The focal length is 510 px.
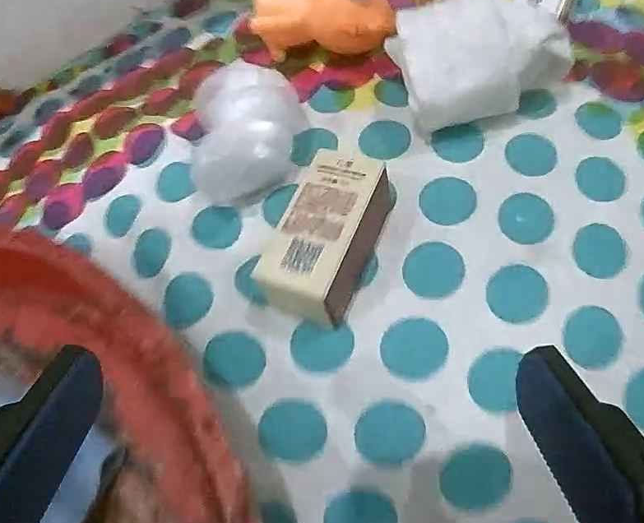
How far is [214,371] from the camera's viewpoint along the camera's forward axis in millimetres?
194

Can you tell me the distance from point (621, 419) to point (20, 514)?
106 mm

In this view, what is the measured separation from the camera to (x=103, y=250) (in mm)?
237

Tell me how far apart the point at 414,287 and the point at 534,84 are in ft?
0.40

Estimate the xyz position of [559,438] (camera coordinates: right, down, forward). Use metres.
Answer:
(0.047, 0.036, 0.089)

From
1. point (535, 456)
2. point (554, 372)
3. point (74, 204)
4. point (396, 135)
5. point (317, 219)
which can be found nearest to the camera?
point (554, 372)

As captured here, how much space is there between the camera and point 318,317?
18.7 cm

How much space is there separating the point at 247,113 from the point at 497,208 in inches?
4.47

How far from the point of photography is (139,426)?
0.19m

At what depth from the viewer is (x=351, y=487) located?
16.4cm

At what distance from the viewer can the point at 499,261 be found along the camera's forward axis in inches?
7.58

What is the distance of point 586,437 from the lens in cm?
7.9

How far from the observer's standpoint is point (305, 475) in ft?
0.55

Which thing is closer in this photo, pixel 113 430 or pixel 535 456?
pixel 535 456

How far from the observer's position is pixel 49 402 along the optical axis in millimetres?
83

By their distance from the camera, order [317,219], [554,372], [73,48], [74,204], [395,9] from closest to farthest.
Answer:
[554,372], [317,219], [74,204], [395,9], [73,48]

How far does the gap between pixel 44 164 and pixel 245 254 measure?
165 millimetres

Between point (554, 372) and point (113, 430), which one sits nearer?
point (554, 372)

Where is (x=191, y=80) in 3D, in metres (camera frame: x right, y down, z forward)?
(-0.079, -0.108, 0.285)

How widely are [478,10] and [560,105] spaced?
0.07 m

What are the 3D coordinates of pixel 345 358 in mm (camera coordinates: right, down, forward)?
(9, 36, 188)

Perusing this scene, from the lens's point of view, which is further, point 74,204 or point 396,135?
point 74,204

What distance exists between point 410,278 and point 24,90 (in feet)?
1.11
